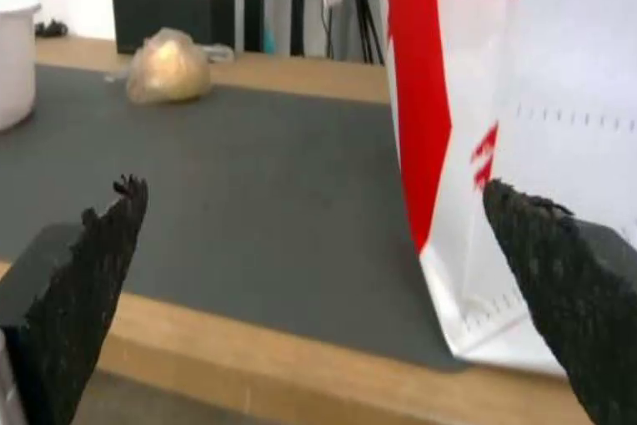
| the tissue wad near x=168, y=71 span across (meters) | 0.099 |
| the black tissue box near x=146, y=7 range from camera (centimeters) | 75.1 |
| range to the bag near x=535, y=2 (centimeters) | 17.2 |
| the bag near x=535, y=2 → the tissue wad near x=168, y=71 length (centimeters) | 43.4 |
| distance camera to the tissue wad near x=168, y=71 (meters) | 0.518 |
